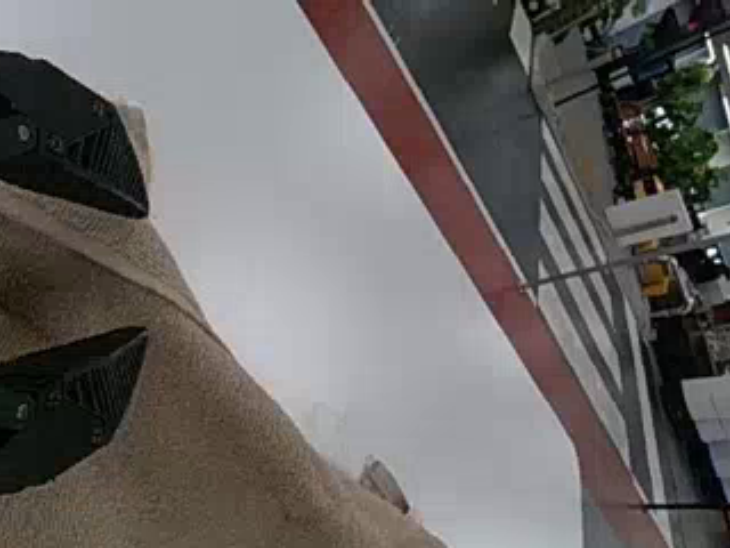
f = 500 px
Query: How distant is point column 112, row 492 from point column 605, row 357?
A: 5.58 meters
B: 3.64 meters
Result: A
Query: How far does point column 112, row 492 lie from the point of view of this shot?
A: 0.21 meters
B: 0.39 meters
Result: A
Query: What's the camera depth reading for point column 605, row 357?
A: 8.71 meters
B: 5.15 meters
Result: B
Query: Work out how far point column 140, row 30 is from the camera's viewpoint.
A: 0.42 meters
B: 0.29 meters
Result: B
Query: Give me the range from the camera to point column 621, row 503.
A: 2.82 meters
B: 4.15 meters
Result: B
